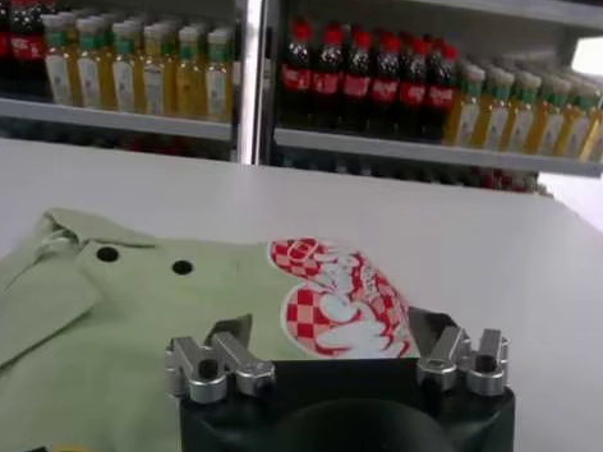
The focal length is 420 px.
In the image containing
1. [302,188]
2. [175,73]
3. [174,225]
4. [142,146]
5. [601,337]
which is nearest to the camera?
[601,337]

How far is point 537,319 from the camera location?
335mm

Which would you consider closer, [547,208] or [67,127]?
[547,208]

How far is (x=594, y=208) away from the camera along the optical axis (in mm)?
1665

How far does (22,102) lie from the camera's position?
1012 mm

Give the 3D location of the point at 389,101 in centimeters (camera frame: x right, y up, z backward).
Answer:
(21.8, 30.8, -102.7)

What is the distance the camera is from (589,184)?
5.236 feet

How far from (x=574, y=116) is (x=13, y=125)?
1.54 m

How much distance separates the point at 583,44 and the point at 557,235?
45.25 inches

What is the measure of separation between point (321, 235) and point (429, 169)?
3.333 ft

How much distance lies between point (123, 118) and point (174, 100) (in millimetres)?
128

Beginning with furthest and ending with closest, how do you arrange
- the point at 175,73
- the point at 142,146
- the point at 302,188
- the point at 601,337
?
the point at 142,146
the point at 175,73
the point at 302,188
the point at 601,337

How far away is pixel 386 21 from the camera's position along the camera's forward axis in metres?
1.24

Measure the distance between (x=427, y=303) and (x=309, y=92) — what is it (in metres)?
0.80

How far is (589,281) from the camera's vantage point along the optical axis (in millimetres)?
399

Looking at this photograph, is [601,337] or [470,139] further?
[470,139]

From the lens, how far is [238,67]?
0.90 meters

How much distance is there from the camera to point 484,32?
1270 mm

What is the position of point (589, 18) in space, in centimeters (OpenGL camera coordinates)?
(67.9, 48.9, -94.6)

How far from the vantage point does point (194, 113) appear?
105.2cm

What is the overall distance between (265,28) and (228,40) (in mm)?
173

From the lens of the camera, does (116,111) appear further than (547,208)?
Yes

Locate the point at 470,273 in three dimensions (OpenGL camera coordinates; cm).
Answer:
(16.1, -4.5, -38.8)
